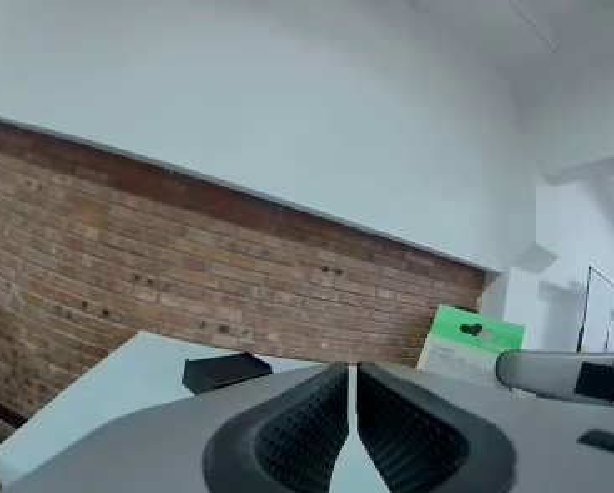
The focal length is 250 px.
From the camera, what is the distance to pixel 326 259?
1158 millimetres

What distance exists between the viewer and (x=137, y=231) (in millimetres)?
960

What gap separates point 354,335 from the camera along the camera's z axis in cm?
117.6

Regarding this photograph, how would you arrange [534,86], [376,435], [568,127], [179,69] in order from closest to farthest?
[376,435], [179,69], [568,127], [534,86]

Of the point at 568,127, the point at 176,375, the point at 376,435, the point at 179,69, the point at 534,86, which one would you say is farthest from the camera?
the point at 534,86

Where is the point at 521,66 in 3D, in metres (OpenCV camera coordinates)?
(1.760, -1.564, 1.371)

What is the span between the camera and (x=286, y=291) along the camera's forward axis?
3.625 feet

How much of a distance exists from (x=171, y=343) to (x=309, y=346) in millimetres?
582

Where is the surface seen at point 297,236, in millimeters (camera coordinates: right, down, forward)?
(-42, -45, 1129)

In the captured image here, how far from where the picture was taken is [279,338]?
42.77 inches

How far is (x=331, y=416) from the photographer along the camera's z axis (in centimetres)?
9.0

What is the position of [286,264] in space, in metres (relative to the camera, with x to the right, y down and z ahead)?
(-0.092, 0.081, 1.112)

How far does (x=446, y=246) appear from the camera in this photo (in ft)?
3.897

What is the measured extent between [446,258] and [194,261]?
1.326 metres

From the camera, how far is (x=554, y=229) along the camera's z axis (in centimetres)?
121.2

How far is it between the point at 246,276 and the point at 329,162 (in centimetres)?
59.5

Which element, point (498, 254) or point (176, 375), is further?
point (498, 254)

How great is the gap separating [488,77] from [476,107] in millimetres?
462

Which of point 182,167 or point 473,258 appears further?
point 473,258

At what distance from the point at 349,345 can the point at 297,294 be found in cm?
36.1

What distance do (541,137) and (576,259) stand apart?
1.356 m

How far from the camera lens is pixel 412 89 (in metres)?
1.180
